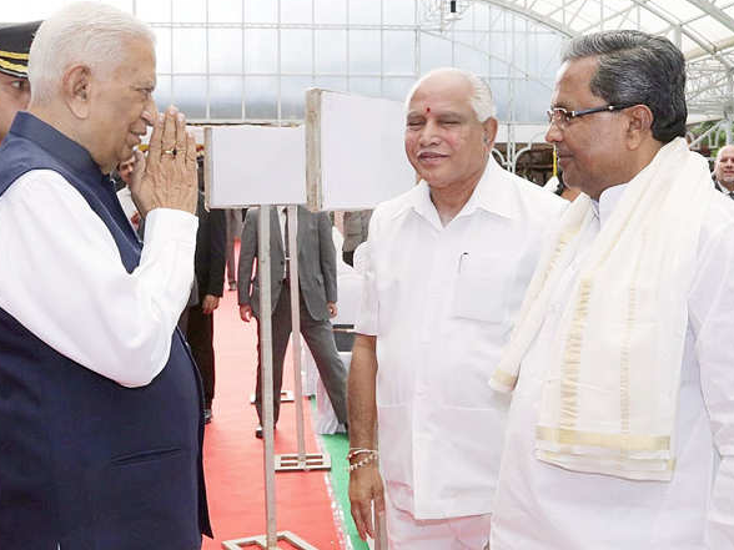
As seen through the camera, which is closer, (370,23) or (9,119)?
(9,119)

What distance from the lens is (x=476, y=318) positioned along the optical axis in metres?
2.03

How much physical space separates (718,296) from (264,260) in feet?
8.81

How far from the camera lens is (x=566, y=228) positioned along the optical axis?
1719 millimetres

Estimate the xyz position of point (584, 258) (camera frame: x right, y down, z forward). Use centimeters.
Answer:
(40, -3, 154)

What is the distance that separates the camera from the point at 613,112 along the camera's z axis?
4.96 feet

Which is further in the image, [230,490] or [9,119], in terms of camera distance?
[230,490]

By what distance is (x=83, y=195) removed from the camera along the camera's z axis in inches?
55.5

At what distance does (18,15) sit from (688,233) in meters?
19.1

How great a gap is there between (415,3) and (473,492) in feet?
63.7

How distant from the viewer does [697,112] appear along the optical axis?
67.2ft

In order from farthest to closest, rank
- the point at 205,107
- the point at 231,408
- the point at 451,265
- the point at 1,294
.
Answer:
the point at 205,107
the point at 231,408
the point at 451,265
the point at 1,294

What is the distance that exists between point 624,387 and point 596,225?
0.42 metres

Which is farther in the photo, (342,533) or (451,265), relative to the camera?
(342,533)

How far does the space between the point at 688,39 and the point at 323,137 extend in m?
19.4

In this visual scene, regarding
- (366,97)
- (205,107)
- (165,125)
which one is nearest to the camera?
(165,125)

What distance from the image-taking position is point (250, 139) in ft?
11.8

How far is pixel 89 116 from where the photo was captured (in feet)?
4.86

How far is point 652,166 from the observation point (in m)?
1.49

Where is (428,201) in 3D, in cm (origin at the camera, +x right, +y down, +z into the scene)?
(16, -19, 216)

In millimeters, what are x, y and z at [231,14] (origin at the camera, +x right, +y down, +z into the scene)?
(-3134, -6038, 19726)

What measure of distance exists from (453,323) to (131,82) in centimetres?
94

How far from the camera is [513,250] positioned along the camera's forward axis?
2.06 meters
